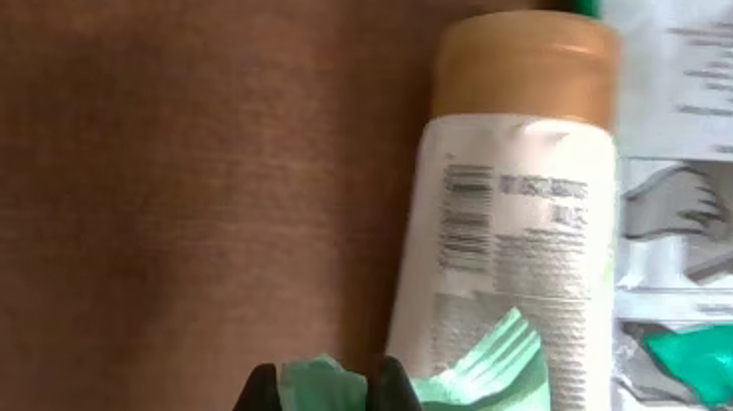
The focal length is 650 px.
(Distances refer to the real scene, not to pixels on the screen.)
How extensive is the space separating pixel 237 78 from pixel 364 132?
40mm

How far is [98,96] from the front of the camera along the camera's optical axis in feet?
0.554

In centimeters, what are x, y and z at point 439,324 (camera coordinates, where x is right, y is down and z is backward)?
(1.7, 2.8, -15.8)

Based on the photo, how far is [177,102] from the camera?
175mm

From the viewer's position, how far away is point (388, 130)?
0.193m

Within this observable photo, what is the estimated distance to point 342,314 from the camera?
0.613ft

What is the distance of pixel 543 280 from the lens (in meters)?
0.154

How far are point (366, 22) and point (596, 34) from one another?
67 mm

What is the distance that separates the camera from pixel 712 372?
0.197 m

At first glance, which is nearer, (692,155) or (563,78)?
(563,78)

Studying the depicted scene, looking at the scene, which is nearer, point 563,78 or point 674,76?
point 563,78

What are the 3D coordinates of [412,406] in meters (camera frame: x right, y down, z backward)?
(0.006, 0.025, -0.082)

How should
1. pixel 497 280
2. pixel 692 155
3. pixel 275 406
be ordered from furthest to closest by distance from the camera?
pixel 692 155, pixel 497 280, pixel 275 406

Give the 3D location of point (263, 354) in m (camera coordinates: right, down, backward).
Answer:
(-0.029, 0.041, -0.180)

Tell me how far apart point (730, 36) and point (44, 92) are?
0.206 m

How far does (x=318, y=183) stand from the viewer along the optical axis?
186 mm

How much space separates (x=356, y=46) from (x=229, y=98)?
0.136 ft

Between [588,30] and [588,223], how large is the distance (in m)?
0.047

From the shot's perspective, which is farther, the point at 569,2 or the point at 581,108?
the point at 569,2

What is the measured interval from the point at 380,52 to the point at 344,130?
27mm

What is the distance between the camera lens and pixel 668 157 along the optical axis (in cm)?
19.4

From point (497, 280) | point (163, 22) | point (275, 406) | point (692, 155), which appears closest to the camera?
point (275, 406)

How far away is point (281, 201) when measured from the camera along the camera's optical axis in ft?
0.599
